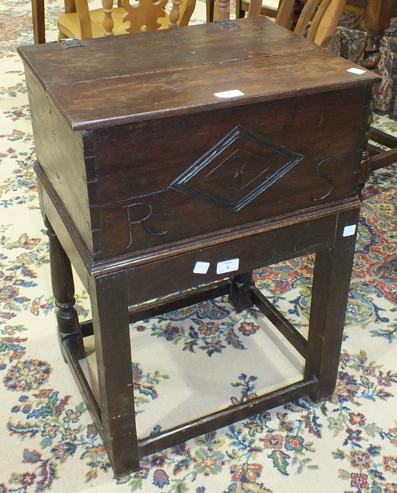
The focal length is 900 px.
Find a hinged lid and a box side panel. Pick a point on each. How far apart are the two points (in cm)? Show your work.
Hinged lid: at (183, 71), depth ≈ 164.0 cm
Box side panel: at (60, 156), depth ≈ 160.2 cm
Offset in the image plane ≈ 26.9 cm
Depth offset = 164.0 - 160.2 = 3.8 cm
Distance = √(offset in the image plane² + depth offset²) = √(26.9² + 3.8²) = 27.2 cm
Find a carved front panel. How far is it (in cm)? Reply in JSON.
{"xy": [224, 167], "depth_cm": 156.7}
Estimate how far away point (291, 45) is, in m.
1.771
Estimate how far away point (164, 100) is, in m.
1.495
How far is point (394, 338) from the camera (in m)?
2.228
